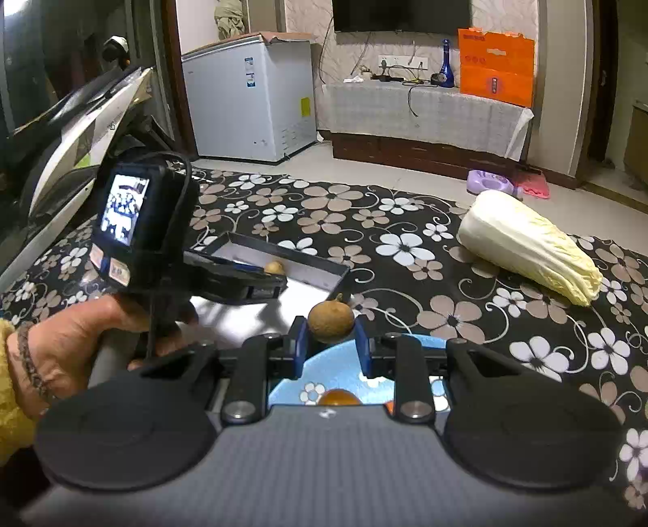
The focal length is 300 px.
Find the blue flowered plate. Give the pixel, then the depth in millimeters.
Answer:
(336, 377), 225 millimeters

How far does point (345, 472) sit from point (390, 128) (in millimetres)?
1807

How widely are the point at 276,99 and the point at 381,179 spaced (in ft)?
2.73

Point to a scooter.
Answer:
(81, 122)

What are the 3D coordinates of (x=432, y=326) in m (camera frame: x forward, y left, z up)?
(0.281, -0.103, -0.077)

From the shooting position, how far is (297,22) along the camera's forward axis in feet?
5.95

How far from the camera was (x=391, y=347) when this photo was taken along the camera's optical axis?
0.321 feet

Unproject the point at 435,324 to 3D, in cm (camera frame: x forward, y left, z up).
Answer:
(28.3, -10.7, -7.5)

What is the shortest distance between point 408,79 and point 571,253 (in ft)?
6.21

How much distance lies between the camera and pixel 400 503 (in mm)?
33

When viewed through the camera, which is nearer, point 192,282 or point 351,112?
point 192,282

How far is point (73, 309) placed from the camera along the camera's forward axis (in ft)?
0.50

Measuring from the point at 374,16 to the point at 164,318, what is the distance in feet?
7.07

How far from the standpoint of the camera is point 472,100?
1.31 metres

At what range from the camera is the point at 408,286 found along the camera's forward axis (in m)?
0.33

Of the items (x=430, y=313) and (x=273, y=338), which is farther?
(x=430, y=313)

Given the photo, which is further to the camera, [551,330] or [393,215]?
[393,215]

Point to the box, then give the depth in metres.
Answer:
(291, 253), 0.325 metres

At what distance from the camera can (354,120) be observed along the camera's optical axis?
1.73 metres

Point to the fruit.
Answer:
(274, 268)

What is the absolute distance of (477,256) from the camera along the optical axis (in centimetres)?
36.4
